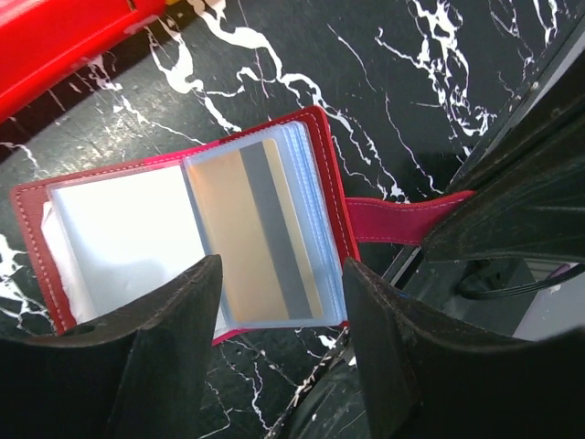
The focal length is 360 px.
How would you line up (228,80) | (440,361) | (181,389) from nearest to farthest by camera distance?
(440,361) → (181,389) → (228,80)

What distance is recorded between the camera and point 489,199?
113mm

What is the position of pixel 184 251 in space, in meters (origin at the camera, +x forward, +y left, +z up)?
(0.180, 0.051, -0.015)

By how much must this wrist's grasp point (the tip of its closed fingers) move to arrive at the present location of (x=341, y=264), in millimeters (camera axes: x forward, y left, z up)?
(12, -27, -1)

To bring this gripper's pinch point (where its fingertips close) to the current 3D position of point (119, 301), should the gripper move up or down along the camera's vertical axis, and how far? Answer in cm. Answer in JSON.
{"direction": "down", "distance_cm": 1.9}

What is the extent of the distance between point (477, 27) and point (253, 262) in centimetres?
28.2

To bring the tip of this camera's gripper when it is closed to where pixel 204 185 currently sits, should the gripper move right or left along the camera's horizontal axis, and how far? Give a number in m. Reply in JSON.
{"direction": "left", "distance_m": 0.039}

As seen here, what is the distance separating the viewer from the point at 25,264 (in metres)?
0.158

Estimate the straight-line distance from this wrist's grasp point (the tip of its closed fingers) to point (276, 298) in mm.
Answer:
29

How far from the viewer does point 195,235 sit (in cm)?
18.4

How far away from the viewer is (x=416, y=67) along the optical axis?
264 mm

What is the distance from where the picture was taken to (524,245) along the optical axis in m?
0.125

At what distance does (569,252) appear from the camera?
0.395 feet

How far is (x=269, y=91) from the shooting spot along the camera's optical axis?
21.1 cm

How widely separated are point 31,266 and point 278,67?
16.7 cm

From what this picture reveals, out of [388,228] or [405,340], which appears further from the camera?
[388,228]

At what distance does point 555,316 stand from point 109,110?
418 millimetres

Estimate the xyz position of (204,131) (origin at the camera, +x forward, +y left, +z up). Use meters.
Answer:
(0.194, 0.044, 0.049)

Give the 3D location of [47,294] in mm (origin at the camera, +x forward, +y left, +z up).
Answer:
(158, 106, -32)

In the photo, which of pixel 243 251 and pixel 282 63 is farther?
pixel 282 63

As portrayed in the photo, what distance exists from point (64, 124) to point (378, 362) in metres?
0.168

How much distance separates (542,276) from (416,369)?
347mm

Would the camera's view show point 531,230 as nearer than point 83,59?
Yes

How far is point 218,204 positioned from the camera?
0.175 meters

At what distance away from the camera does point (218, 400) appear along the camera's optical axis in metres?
0.197

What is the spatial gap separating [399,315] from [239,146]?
108mm

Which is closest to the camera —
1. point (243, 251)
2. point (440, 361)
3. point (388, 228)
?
point (440, 361)
